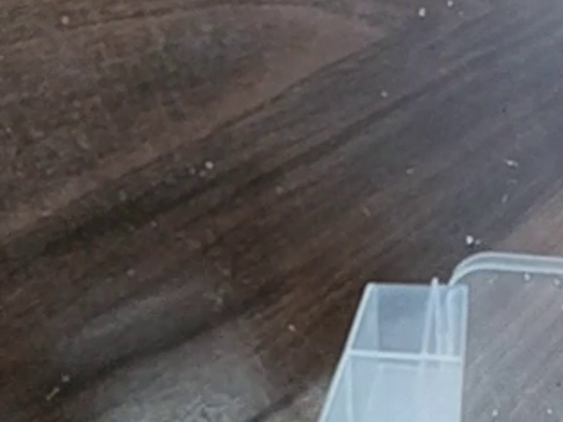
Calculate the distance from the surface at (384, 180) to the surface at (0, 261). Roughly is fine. 0.12 m.
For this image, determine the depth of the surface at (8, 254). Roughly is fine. 0.12 m.
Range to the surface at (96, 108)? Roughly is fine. 0.14 m.
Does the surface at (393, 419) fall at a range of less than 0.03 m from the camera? No.
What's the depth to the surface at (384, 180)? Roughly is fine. 0.20 m.
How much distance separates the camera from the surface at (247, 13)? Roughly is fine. 0.17 m.
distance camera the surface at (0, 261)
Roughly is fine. 0.12 m.
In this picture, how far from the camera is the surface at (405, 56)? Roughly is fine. 0.21 m.
